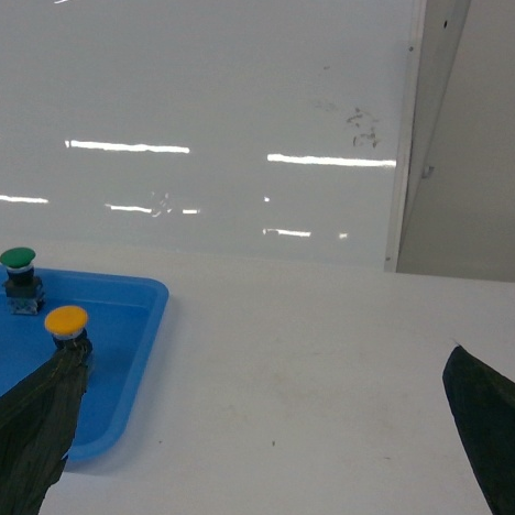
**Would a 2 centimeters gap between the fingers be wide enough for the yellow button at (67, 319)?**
no

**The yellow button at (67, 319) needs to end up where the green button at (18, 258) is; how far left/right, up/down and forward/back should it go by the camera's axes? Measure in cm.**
8.6 centimeters to the left, 5.8 centimeters up, 8.6 centimeters forward

